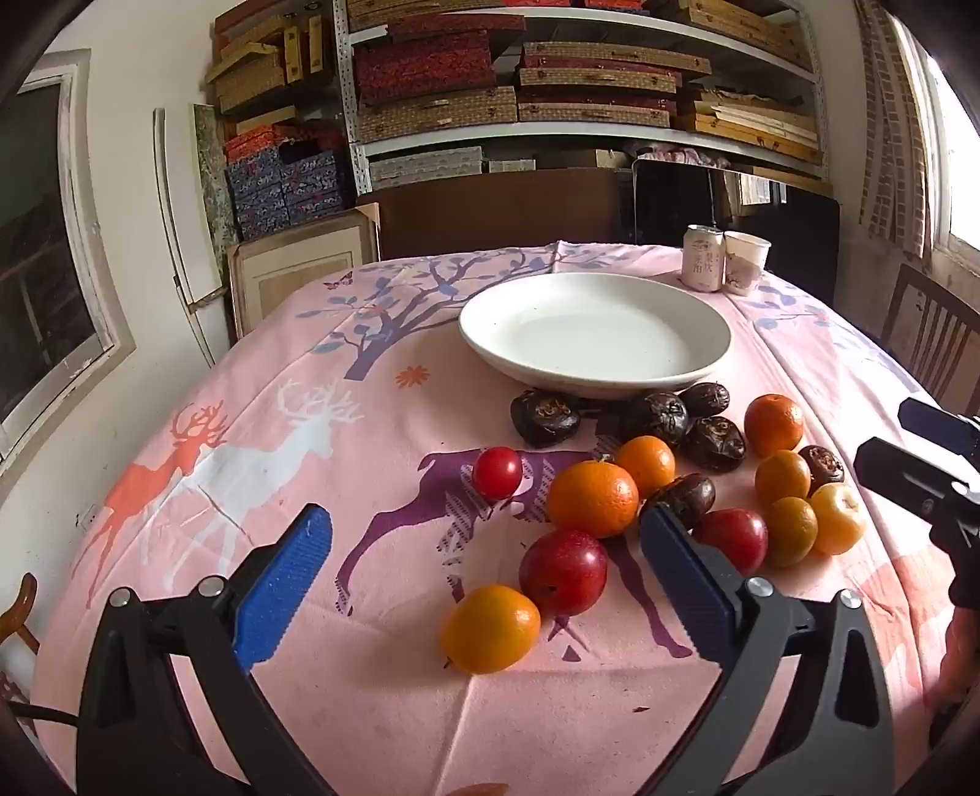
Tell me the distance from the viewpoint to the small red fruit seen at (498, 471). Answer in cm. Number only. 20.4
Tell me the distance from the viewpoint to the drink can seen at (702, 269). Answer in cm. Number only. 44.3
Tell me the distance from the viewpoint to the white plate seen at (590, 335). Answer in cm. Number only. 35.5
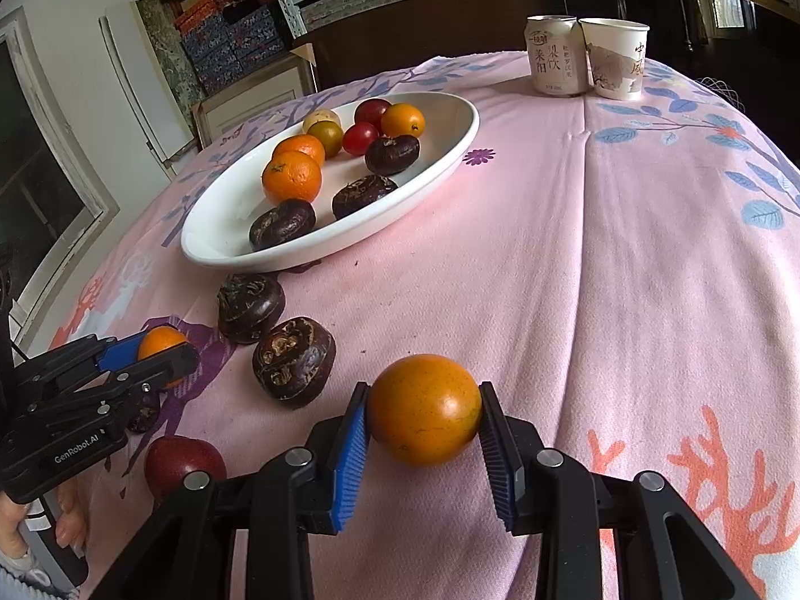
Tell me the distance from the viewpoint to the red fruit seen at (176, 456). Answer in cm. Number only. 10.7
Tell me the distance from the viewpoint to the paper cup seen at (616, 45). Answer in cm. Number only. 22.3
Tell me the distance from the viewpoint to the orange fruit seen at (424, 405). Answer in cm. Number only. 9.8
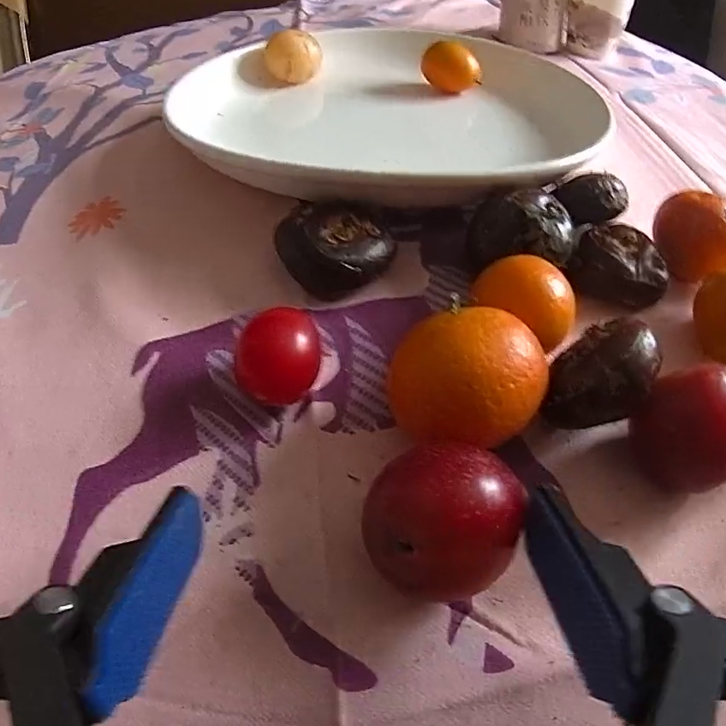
Tell me the distance from the viewpoint to the dark red fruit seen at (446, 507). Answer in cm. Number only. 11.0
Tell me the distance from the viewpoint to the paper cup seen at (598, 0). Answer in cm. Number only. 37.3
Tell me the distance from the viewpoint to the small orange seen at (470, 371). Answer in cm. Number only. 13.0
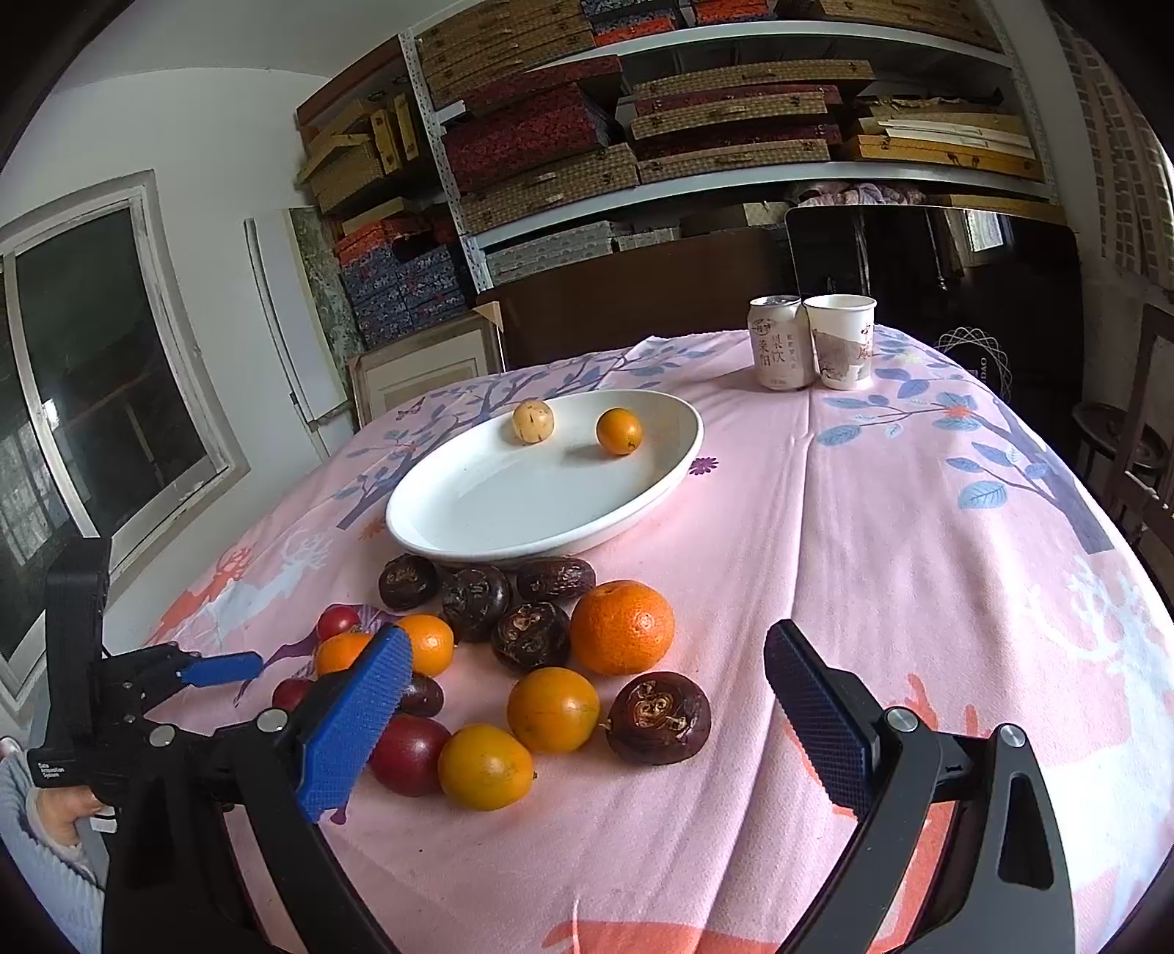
Tell me the distance from the viewpoint to the small orange seen at (621, 627). Answer in cm. Number only. 18.1
Tell me the distance from the viewpoint to the paper cup seen at (841, 319). Answer in cm. Number only. 33.8
Tell me the distance from the viewpoint to the white plate seen at (486, 498). Answer in cm. Number only. 37.4
